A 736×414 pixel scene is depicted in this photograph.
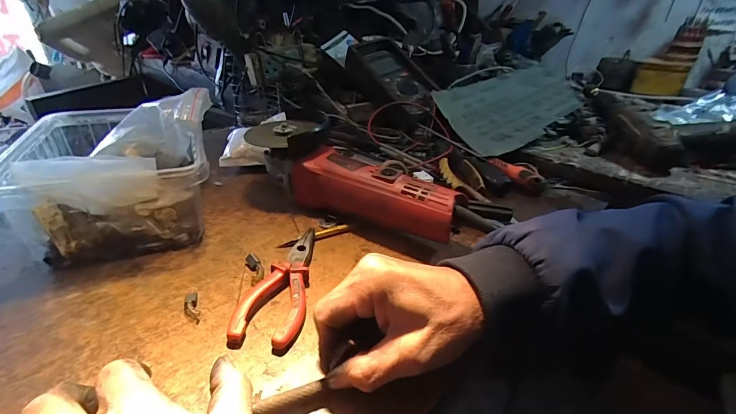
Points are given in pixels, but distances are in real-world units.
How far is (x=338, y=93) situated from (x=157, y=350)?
0.574 meters

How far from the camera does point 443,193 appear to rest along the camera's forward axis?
36.1cm

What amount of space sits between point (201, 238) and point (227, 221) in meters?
0.039

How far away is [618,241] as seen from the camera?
0.281 metres

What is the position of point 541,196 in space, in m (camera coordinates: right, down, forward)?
(0.241, -0.015, 0.511)

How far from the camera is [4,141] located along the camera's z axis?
6.534 ft

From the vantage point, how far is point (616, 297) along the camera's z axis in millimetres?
264

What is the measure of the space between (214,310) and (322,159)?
196mm

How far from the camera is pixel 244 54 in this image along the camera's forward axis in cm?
61.9

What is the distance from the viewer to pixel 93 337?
0.910 ft

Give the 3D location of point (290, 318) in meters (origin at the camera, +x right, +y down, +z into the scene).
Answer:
(-0.061, 0.088, 0.289)

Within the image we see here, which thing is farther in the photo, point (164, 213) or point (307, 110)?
point (307, 110)

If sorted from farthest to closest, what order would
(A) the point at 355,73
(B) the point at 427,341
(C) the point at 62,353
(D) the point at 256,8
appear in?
(A) the point at 355,73
(D) the point at 256,8
(C) the point at 62,353
(B) the point at 427,341

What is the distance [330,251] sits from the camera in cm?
38.3

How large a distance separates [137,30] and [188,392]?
4.915 feet

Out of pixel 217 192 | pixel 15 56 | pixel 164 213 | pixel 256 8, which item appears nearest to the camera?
pixel 164 213

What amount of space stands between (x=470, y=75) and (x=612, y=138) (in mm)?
311

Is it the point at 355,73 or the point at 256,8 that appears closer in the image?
the point at 256,8

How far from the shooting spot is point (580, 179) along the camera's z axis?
1.753 feet

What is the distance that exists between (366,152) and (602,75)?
649 millimetres

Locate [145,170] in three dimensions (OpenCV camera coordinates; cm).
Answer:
(-19.4, -3.2, 31.9)

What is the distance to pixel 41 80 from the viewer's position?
1961 mm

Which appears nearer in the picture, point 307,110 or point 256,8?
point 256,8
